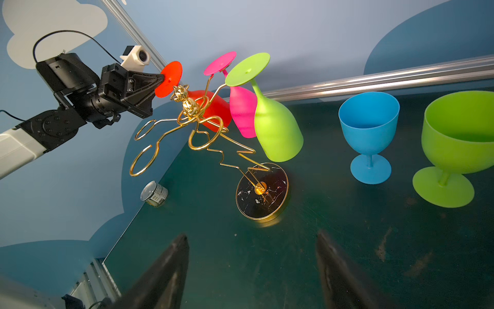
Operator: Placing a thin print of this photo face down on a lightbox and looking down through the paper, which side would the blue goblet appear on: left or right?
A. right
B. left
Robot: B
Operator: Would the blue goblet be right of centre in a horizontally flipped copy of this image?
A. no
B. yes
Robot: A
